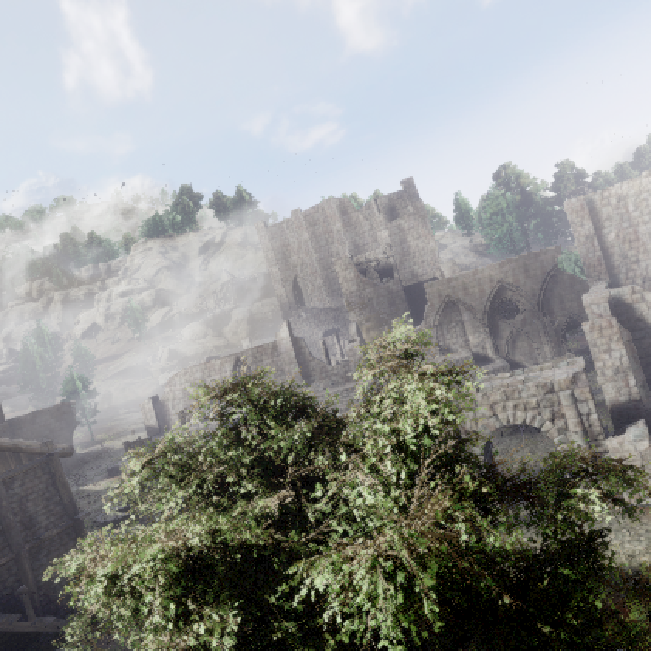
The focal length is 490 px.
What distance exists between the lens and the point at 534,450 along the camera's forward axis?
2594 centimetres

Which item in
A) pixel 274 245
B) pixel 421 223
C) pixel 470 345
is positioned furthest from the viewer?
pixel 274 245

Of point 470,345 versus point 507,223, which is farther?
point 507,223

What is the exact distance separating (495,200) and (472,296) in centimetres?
3913

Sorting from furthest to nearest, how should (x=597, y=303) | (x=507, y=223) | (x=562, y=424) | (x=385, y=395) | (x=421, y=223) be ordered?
(x=507, y=223) > (x=421, y=223) > (x=597, y=303) > (x=562, y=424) > (x=385, y=395)

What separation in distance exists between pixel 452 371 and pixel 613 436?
1474cm

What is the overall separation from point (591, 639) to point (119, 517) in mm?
27461

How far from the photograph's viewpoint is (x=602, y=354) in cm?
2197

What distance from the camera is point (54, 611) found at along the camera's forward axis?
19618mm

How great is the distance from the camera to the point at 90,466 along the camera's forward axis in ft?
146

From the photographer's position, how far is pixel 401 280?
54.8m

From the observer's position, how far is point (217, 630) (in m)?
5.83

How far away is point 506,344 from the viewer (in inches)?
1520

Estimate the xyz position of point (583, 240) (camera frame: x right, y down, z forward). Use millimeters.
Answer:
(18022, -6051, 34950)

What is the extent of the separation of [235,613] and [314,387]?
35.5 meters

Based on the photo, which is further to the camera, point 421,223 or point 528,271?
point 421,223

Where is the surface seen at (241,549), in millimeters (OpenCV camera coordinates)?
(-1094, 2901, 6532)

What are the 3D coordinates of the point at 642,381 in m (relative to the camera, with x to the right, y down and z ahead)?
(13.58, 2.32, 21.76)

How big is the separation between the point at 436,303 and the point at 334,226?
24403 millimetres

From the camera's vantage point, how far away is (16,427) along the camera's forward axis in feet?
139

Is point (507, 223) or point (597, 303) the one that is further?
point (507, 223)

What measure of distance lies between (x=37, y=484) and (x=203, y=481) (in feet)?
52.6

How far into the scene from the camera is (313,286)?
61.8 metres
